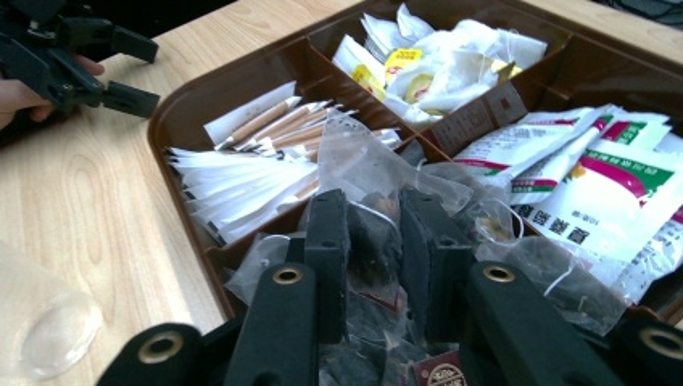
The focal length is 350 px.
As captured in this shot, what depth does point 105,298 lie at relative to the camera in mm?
217

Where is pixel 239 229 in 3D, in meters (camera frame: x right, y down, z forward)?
(-0.050, 0.018, 0.173)

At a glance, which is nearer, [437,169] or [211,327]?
[437,169]

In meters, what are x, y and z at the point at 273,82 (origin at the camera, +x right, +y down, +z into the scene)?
(-0.050, -0.081, 0.256)

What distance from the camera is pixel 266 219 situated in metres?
0.174

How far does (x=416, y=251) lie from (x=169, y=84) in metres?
0.347

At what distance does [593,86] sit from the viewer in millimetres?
218

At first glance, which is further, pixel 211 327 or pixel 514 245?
pixel 211 327

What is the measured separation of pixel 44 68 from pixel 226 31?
7.48 inches

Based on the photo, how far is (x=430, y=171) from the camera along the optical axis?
0.559 ft

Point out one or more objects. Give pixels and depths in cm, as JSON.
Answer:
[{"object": "brown tray", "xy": [200, 97], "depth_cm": 23.3}]

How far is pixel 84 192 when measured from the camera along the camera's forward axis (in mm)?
274

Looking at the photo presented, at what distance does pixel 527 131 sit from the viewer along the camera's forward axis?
0.202m

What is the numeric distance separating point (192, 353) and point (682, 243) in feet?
0.618

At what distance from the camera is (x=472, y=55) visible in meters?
0.225

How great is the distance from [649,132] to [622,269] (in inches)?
3.26

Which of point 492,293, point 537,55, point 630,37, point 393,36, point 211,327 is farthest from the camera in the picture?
point 630,37

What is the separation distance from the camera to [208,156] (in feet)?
0.688
